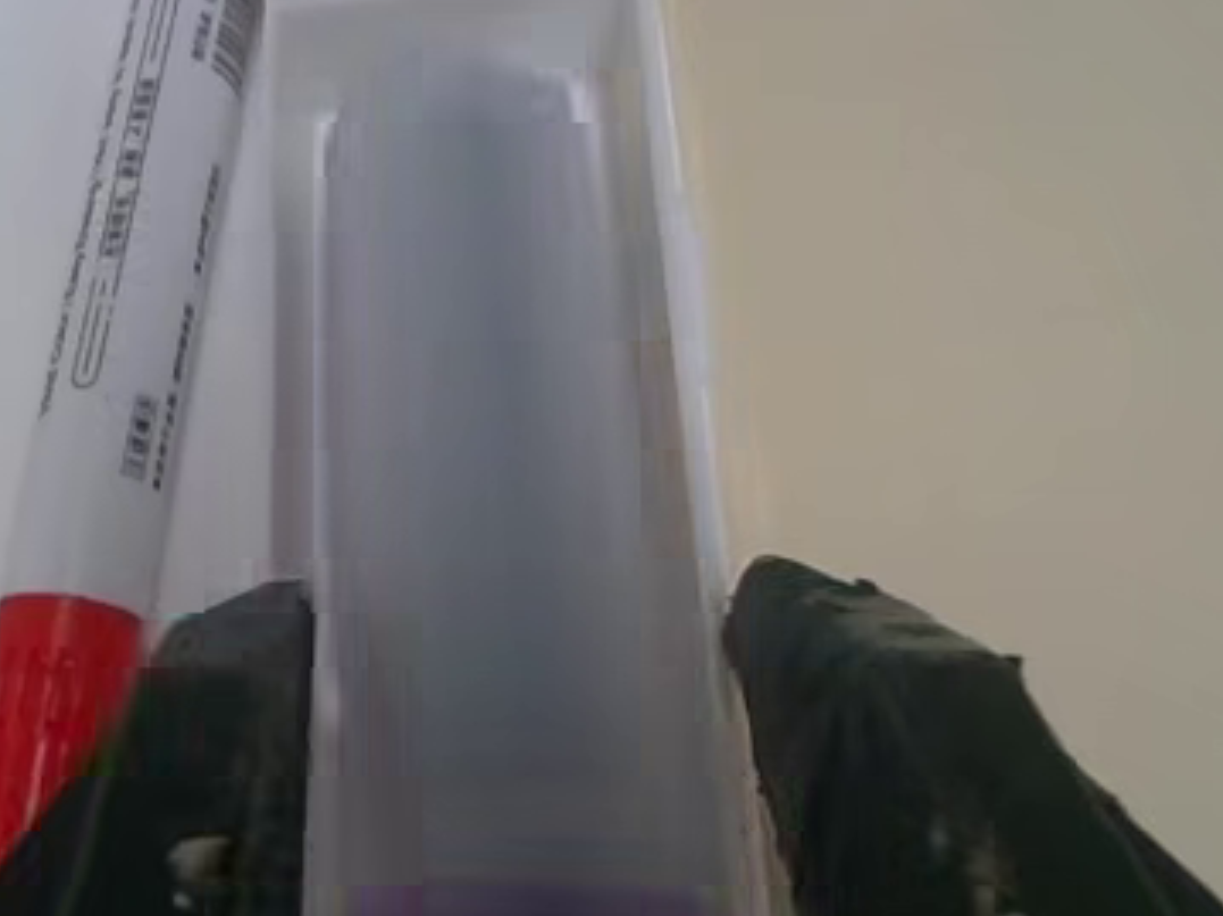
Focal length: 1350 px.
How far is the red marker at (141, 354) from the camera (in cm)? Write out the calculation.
Physical size ~ 1.3 cm
Edges: (55, 336), (192, 365)
Apparent size = sqrt((192 - 55)**2 + (365 - 336)**2) = 140 px
Distance = focal length * physical size / apparent size = 1350 * 1.3 / 140 = 12.5 cm
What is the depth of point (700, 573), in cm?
11.9
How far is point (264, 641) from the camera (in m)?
0.10
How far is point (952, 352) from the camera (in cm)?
12.9
